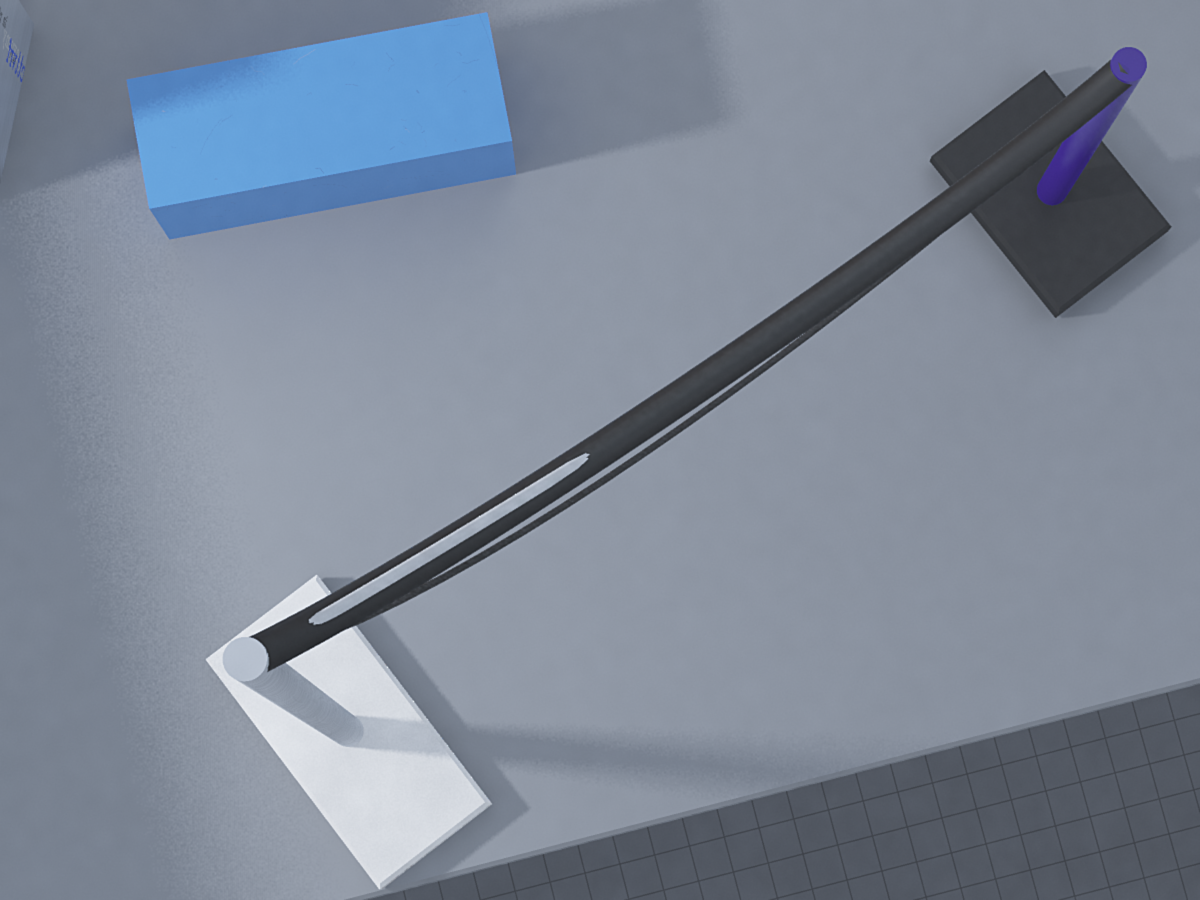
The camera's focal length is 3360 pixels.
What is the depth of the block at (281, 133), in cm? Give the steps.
Real span ≈ 16.1 cm
Edges: (141, 160), (502, 93)
Span in the image = √((502 - 141)² + (160 - 93)²) = 367 px
Distance from the camera = focal length × real span / span in the image = 3360 × 16.1 / 367 = 147.4 cm
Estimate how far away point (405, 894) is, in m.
2.329
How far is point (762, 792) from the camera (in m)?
1.509
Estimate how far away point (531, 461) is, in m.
1.529
